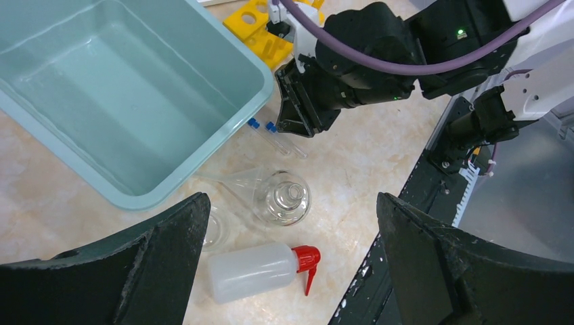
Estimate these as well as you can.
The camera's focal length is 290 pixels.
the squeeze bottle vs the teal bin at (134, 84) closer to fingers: squeeze bottle
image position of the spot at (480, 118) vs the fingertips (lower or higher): higher
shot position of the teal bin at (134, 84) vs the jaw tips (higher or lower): higher
